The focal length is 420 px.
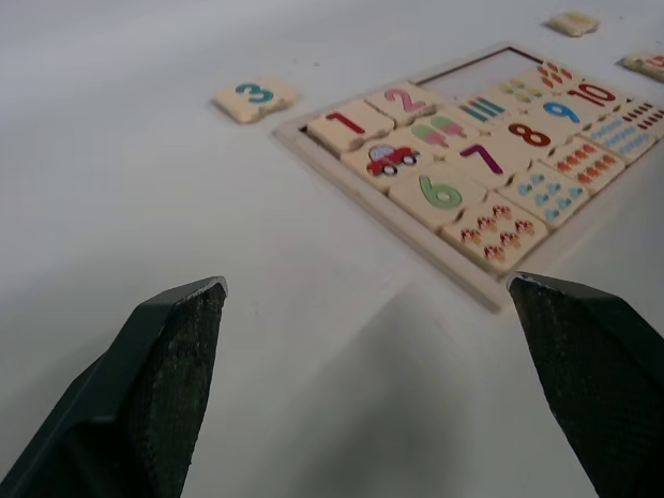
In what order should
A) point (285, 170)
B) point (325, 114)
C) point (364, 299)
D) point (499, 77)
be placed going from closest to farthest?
point (364, 299) < point (285, 170) < point (325, 114) < point (499, 77)

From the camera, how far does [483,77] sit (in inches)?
10.07

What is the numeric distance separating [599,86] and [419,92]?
0.120 metres

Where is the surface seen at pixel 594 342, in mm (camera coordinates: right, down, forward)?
(45, 16, 71)

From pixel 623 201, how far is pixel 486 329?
0.107 metres

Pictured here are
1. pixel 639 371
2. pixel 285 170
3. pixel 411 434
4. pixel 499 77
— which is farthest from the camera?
pixel 499 77

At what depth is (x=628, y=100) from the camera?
24.7 centimetres

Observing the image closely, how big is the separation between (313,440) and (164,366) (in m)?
0.056

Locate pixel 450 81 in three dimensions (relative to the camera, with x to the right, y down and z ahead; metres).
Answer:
(0.070, -0.099, 0.247)

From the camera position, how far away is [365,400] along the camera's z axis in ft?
0.383

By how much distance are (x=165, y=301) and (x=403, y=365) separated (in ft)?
0.247

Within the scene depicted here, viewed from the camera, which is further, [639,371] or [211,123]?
[211,123]

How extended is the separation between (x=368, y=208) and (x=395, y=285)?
0.037 metres

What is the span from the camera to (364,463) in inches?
4.16

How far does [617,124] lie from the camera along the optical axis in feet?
0.741

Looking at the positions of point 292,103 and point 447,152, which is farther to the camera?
point 292,103

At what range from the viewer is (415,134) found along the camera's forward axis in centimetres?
19.8

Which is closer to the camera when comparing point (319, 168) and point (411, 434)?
point (411, 434)

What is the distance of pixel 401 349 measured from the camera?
128mm

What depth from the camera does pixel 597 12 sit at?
0.365 metres

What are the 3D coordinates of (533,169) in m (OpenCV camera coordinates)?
(0.091, -0.036, 0.190)

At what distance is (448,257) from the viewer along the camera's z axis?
15.2cm

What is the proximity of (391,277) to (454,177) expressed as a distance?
62mm
